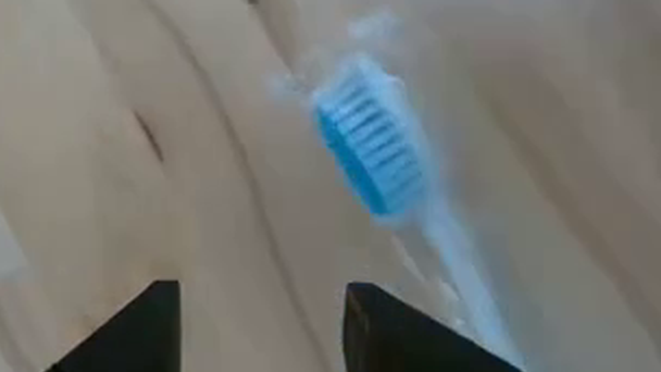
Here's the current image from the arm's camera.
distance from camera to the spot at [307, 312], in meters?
0.155m
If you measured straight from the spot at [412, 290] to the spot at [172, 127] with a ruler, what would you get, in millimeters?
62mm
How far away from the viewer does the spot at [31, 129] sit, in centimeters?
16.0cm
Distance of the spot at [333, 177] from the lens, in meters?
0.151m
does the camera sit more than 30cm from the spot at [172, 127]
nope
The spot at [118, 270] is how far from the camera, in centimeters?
16.1cm
